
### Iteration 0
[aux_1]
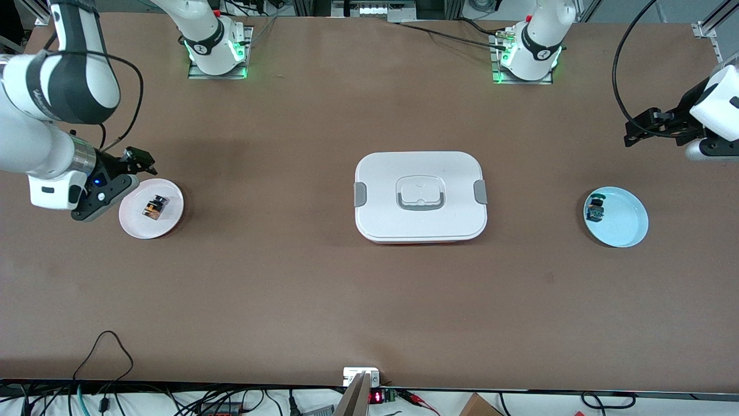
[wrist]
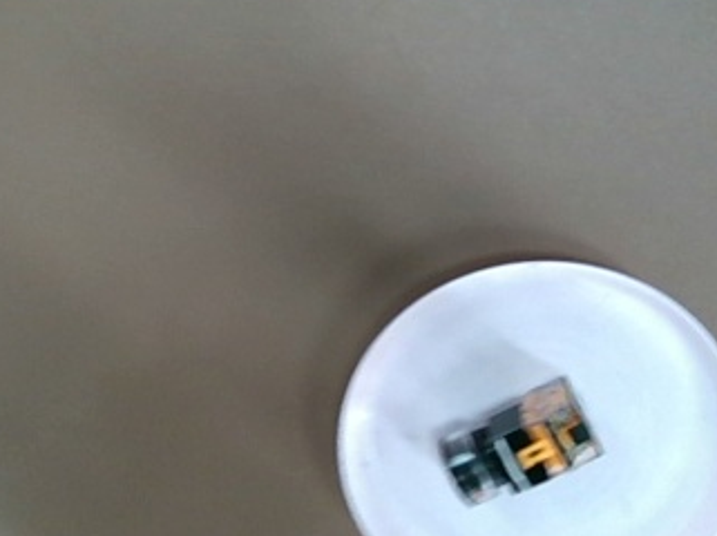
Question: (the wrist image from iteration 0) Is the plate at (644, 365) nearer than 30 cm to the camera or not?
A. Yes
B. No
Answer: B. No

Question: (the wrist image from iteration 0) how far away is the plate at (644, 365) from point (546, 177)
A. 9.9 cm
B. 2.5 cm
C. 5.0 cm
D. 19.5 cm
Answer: A. 9.9 cm


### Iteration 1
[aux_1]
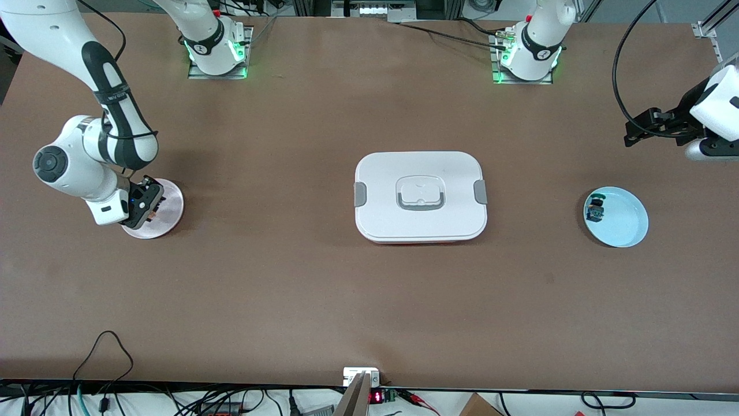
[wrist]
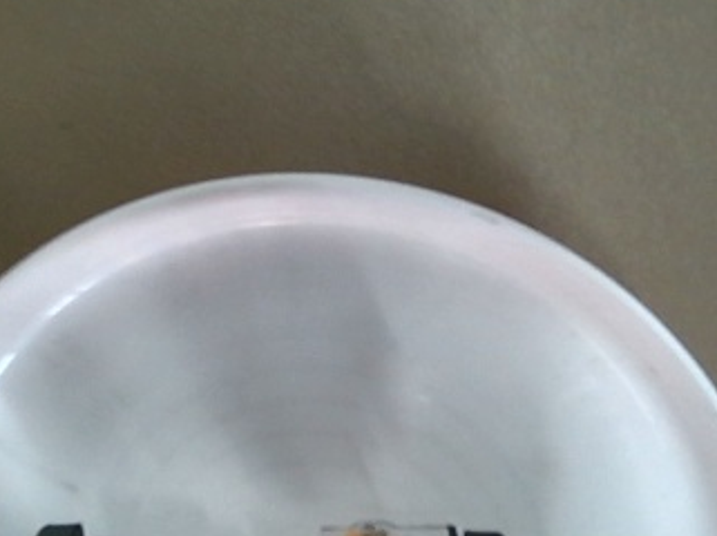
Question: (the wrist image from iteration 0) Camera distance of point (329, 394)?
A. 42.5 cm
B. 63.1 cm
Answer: A. 42.5 cm

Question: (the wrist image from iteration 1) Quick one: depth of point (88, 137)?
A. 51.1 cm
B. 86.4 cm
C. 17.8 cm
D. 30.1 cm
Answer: C. 17.8 cm

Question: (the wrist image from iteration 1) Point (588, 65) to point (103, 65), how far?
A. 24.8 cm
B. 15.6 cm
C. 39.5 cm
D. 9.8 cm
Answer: D. 9.8 cm

